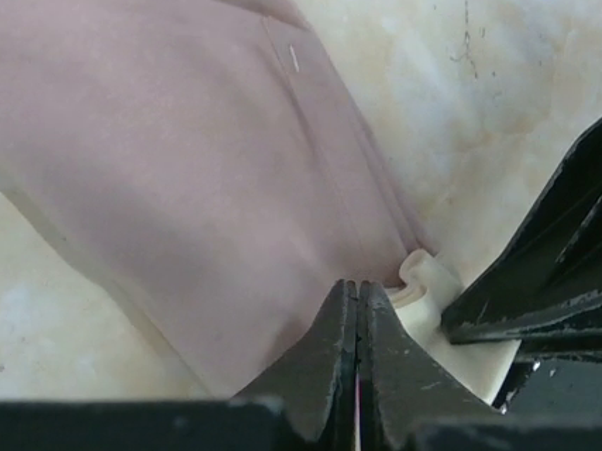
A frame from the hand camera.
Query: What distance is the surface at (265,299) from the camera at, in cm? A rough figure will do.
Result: 18 centimetres
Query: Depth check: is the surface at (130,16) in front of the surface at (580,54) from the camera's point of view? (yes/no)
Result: yes
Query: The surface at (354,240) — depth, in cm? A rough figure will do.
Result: 20 centimetres
